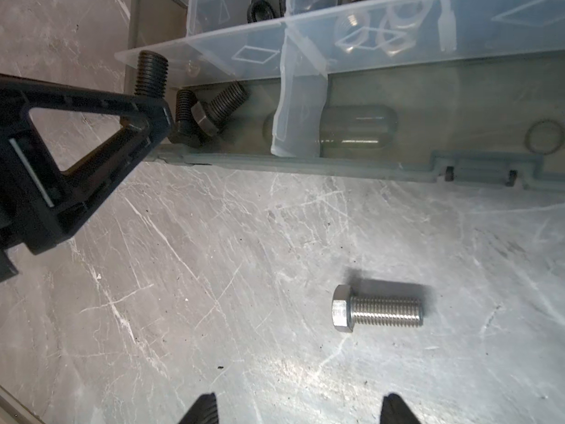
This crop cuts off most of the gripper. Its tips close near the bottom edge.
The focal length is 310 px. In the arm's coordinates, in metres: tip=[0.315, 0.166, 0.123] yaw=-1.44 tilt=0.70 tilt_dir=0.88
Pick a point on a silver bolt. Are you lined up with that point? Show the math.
Silver bolt: pixel (378, 309)
Spot straight below the gripper: (384, 325)
Offset right in the image ≈ 0.002 m
Offset up in the image ≈ 0.012 m
Image right, in the arm's axes = (cos(yaw), sin(yaw)) = (cos(-1.44), sin(-1.44)) = (0.130, -0.991)
Image up, in the arm's axes = (-sin(yaw), cos(yaw)) = (0.991, 0.130)
Move = offset right · image right + offset up · image up = 0.002 · (0.130, -0.991) + 0.012 · (0.991, 0.130) = (0.012, 0.000) m
Goal = tip + move = (0.315, 0.166) + (0.012, 0.000) = (0.327, 0.166) m
Distance to move = √(0.012² + 0.000²) = 0.012 m
Lined up (within 0.02 m)? 0.012 < 0.02, so yes
